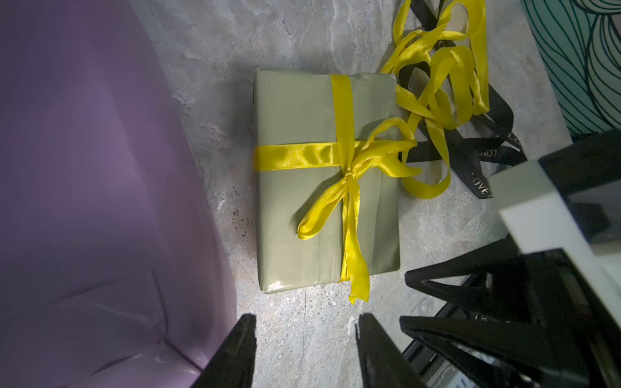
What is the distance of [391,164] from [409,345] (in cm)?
24.1

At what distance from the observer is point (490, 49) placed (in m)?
0.332

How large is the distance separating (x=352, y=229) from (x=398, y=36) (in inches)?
9.69

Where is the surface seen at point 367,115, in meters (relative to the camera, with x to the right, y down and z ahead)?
(0.057, -0.071, 0.201)

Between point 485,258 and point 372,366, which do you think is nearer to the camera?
point 372,366

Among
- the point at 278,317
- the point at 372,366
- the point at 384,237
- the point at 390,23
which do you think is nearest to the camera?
the point at 372,366

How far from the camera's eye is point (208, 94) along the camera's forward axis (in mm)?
219

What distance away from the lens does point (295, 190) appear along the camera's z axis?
189 millimetres

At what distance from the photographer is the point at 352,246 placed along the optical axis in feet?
0.661

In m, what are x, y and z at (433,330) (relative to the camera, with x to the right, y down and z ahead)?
(0.092, 0.090, 0.157)

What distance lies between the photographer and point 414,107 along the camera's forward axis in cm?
26.6

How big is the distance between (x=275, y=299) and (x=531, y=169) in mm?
231

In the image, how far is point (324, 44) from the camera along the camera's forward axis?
0.253 m

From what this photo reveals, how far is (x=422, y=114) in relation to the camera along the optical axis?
0.893 ft

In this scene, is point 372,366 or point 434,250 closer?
point 372,366

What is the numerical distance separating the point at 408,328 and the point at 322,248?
0.090 metres

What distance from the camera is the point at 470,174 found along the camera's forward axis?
308 mm

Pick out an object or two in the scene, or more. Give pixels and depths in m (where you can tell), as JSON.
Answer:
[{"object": "purple box", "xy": [100, 168]}, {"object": "table", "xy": [286, 39], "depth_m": 0.241}, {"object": "olive-green box", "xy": [301, 201], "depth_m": 0.190}]
